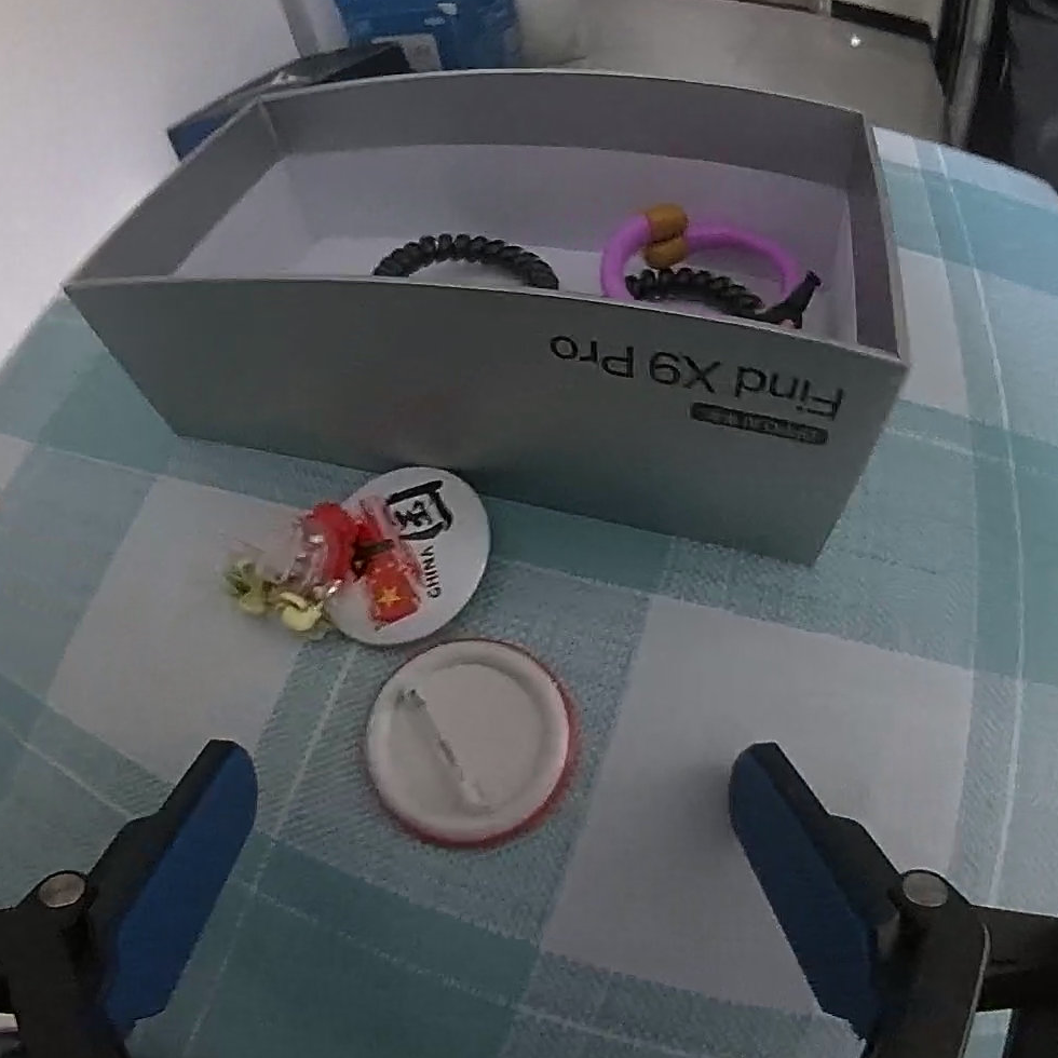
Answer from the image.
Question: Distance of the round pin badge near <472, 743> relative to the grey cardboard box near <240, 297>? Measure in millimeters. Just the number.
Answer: 99

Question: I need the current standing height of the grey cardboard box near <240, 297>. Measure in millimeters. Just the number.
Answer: 62

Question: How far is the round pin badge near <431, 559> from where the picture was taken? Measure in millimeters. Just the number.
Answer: 140

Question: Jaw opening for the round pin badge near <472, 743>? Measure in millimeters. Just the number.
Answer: 41

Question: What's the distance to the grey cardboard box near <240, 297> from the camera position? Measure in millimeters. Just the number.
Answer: 116

